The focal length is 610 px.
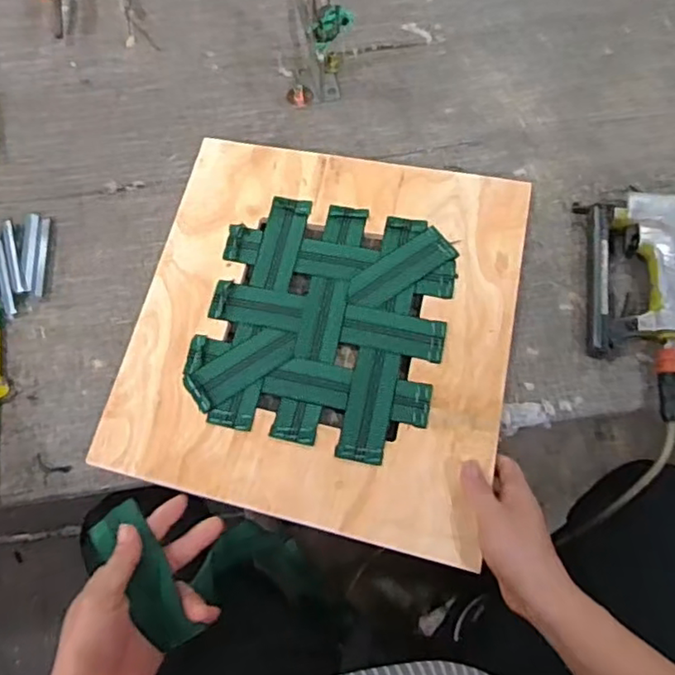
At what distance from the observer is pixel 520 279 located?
2.271ft

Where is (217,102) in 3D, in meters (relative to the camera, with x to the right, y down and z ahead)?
(-0.157, -0.306, 0.796)

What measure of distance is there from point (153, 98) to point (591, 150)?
0.563 metres

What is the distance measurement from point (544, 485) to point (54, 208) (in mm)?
924

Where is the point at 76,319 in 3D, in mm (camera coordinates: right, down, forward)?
(-300, -21, 695)

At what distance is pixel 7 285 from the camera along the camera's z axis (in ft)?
2.285

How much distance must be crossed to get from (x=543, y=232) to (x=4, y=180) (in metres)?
0.669

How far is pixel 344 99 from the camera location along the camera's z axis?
2.622 feet

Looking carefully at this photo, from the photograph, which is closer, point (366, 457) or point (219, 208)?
point (366, 457)

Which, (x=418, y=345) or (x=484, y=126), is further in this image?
(x=484, y=126)

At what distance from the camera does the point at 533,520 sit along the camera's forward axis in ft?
1.851

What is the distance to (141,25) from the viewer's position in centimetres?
85.1

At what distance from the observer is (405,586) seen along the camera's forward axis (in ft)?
3.470

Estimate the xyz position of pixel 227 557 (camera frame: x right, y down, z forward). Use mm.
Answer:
(-130, 258, 718)

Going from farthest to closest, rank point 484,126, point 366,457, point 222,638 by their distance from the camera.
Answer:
point 484,126 → point 222,638 → point 366,457

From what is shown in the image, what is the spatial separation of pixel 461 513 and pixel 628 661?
0.175 m

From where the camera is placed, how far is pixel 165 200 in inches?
29.44

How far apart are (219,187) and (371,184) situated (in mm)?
182

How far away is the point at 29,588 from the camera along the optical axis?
1.094 m

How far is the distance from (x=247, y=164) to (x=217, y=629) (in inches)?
21.43

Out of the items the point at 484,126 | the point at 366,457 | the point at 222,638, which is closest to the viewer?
the point at 366,457

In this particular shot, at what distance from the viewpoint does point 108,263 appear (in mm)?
720
